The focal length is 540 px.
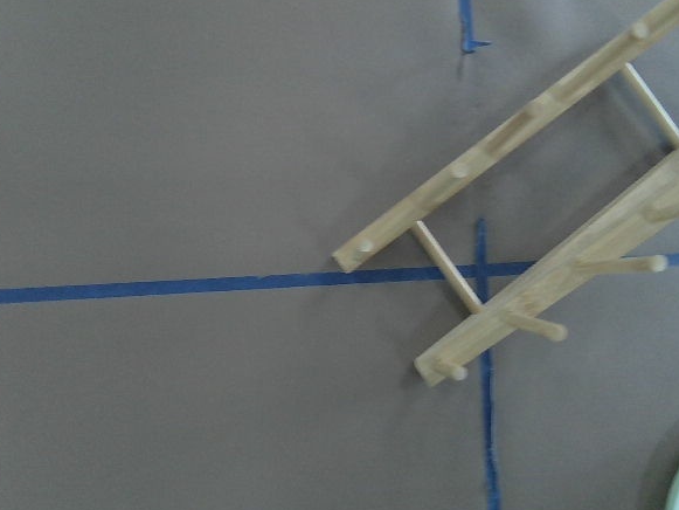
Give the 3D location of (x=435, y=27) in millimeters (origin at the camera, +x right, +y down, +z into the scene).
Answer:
(80, -191, 454)

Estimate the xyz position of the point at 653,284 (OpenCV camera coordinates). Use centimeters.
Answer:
(26.4, 2.5, 45.7)

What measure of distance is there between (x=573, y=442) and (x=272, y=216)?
0.303m

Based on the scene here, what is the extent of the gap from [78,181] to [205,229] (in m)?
0.109

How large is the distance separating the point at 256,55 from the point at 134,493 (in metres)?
0.360

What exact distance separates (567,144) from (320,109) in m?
0.209

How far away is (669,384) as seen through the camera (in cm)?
45.0

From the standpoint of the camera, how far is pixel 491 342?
43.5 centimetres

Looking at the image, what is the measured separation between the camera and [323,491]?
42.3 cm

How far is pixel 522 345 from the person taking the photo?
44.2 centimetres

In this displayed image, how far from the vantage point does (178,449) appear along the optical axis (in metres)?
0.419

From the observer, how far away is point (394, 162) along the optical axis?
45.1 centimetres

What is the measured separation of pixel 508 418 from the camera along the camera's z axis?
1.432ft

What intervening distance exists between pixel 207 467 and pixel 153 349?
0.328ft

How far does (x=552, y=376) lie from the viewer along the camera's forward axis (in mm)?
442

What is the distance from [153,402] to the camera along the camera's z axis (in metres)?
0.422

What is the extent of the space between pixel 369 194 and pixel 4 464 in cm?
34.9

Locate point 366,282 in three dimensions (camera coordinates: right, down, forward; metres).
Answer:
(0.022, 0.022, 0.442)
